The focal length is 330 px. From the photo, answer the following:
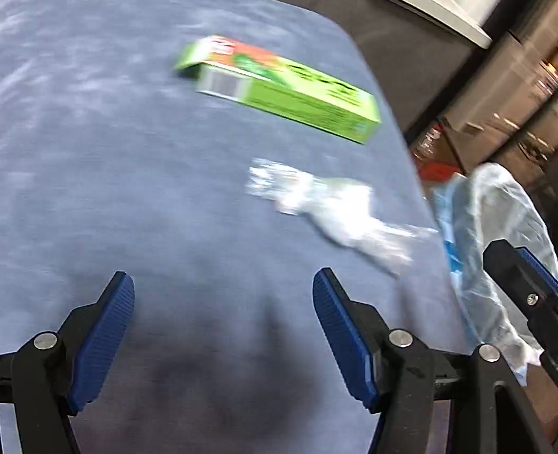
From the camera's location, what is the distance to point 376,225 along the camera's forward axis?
23.2 centimetres

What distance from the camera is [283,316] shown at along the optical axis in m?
0.181

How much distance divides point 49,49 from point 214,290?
9.54 inches

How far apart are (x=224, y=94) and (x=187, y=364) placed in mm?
192

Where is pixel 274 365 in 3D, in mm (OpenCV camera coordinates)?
(0, 75, 167)

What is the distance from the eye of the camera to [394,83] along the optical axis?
0.815 meters

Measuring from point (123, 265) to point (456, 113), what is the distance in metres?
2.404

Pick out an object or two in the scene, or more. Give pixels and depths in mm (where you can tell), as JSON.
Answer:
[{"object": "green carton", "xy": [285, 91], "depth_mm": 234}, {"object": "blue-grey table", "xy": [7, 161], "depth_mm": 151}, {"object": "crumpled clear plastic wrapper", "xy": [328, 206]}]

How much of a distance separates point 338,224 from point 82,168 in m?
0.166

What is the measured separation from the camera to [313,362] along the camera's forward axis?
176 mm

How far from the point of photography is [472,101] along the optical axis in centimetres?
183.4

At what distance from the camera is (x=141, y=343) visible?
146 mm

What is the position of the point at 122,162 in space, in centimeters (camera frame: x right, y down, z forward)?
(-9.6, -3.9, 18.3)

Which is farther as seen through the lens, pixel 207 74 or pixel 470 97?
pixel 470 97

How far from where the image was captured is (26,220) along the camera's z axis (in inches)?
5.68

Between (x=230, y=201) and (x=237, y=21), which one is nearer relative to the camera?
(x=230, y=201)

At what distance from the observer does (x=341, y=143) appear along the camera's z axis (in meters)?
0.266

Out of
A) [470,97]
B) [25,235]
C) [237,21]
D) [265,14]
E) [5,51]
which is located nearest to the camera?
[25,235]
